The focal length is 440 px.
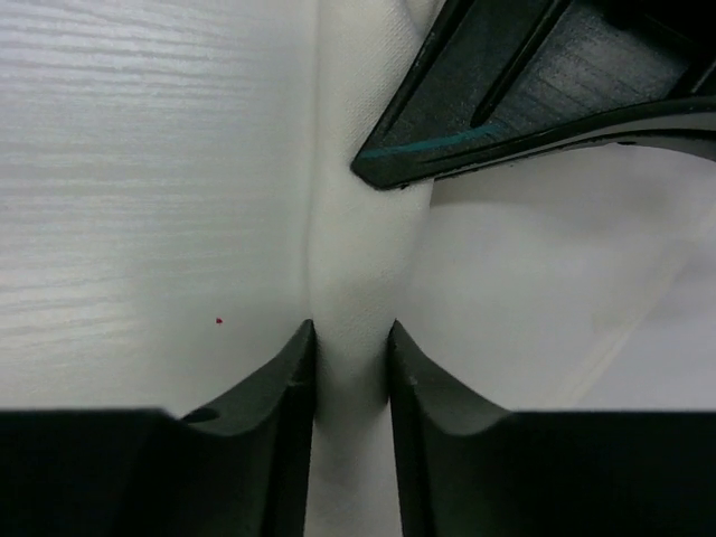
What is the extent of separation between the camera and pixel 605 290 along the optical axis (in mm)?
203

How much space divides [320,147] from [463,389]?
0.086m

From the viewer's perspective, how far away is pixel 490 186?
17.2 cm

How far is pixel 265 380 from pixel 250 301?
0.052 m

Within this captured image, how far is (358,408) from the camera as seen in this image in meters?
0.144

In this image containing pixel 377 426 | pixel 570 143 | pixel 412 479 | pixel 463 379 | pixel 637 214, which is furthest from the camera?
pixel 637 214

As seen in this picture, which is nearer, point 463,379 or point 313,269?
point 313,269

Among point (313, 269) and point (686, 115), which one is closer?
point (686, 115)

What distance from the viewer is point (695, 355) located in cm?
23.5

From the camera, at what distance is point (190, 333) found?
13.9 centimetres

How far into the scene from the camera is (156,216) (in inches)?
5.14

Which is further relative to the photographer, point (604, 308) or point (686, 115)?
point (604, 308)

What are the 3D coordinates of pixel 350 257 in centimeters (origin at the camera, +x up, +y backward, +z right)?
(0.4, -13.4, -0.2)

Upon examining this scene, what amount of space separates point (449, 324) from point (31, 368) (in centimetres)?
13.9

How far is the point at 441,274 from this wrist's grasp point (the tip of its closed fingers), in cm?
4.4

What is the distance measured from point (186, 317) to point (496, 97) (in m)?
0.112

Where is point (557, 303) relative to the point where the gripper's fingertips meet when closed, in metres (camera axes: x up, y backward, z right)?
(0.006, -0.044, 0.091)

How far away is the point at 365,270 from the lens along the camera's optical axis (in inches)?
5.31

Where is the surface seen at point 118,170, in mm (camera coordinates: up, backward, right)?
(29, -125, -69)

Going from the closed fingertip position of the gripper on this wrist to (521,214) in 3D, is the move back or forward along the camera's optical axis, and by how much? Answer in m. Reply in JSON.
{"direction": "forward", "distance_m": 0.031}

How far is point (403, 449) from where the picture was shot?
0.303ft

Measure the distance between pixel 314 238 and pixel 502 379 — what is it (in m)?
0.106

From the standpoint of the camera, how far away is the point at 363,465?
0.155m

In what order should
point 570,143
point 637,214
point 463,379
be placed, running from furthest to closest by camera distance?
point 637,214, point 463,379, point 570,143

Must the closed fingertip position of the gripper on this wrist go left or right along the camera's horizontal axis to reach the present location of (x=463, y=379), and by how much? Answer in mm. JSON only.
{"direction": "right", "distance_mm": 46}

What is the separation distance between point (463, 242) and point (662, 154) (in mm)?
118

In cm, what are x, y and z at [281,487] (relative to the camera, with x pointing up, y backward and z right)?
(-3.7, -7.5, -1.3)
